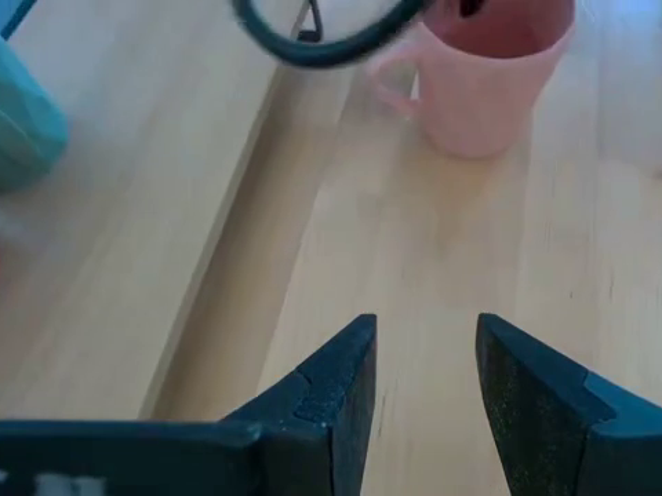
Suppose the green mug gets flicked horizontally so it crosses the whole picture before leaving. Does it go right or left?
right

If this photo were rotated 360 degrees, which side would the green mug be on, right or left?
left

